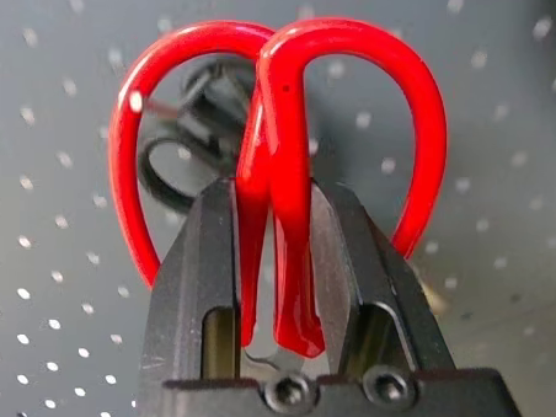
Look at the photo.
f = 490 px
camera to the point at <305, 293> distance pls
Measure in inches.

5.2 inches

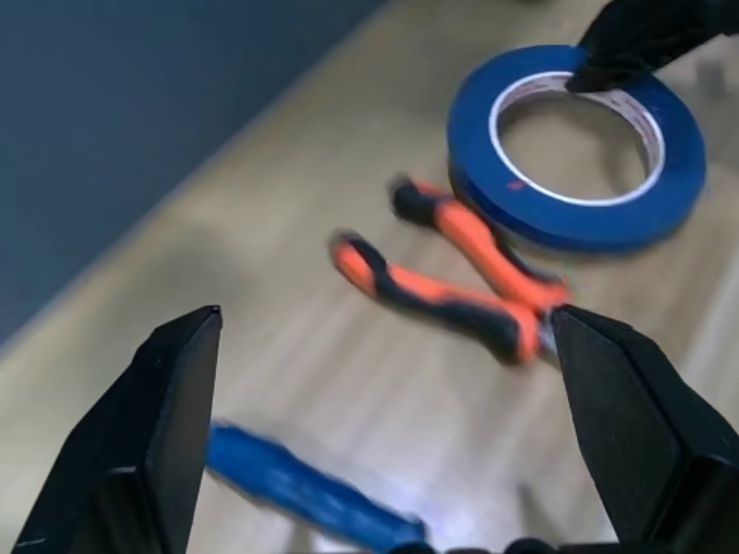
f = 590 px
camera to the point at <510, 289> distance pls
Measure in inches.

10.0 inches

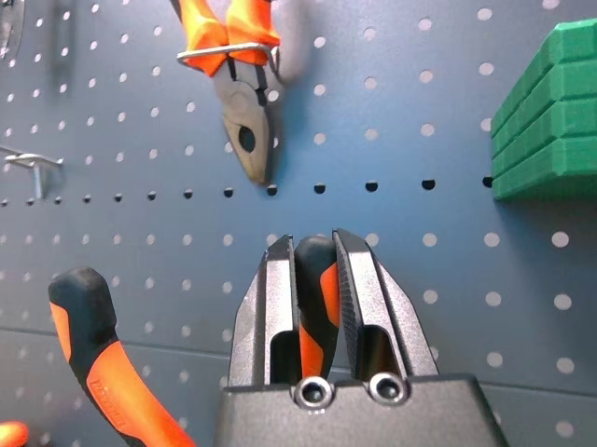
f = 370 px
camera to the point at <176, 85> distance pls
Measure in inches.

10.6 inches

